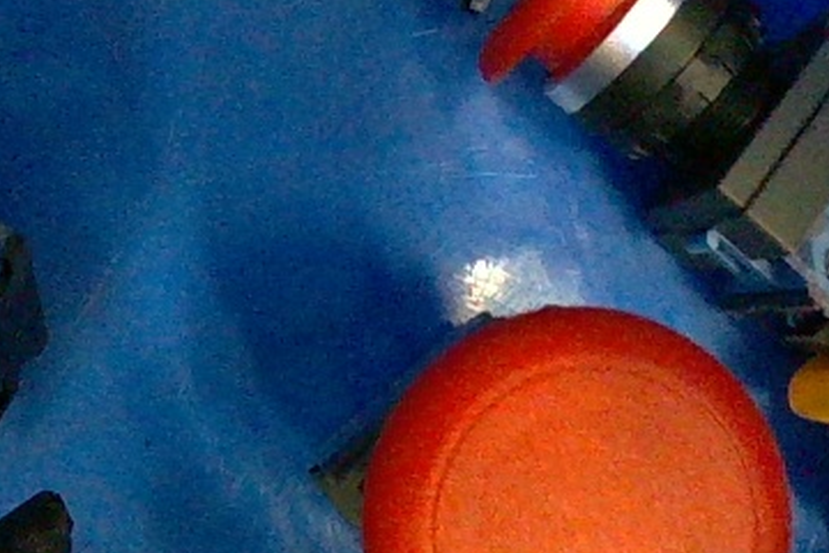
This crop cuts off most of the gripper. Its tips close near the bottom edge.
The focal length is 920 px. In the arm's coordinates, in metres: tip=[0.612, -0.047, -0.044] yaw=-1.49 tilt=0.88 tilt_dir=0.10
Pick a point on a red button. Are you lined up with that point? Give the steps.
Red button: pixel (576, 517)
Spot straight below the gripper: (443, 534)
Error right in the picture ≈ 0.009 m
Error up in the picture ≈ -0.003 m
Picture right, in the arm's axes = (cos(yaw), sin(yaw)) = (cos(-1.49), sin(-1.49)) = (0.081, -0.997)
Picture up, in the arm's axes = (-sin(yaw), cos(yaw)) = (0.997, 0.081)
Move = error right × picture right + error up × picture up = 0.009 × (0.081, -0.997) + (-0.003) × (0.997, 0.081) = (-0.002, -0.009) m
Goal = tip + move = (0.612, -0.047) + (-0.002, -0.009) = (0.610, -0.056) m
Length of the move = √((-0.002)² + (-0.009)²) = 0.009 m
Lined up (within 0.02 m)? 0.009 < 0.02, so yes
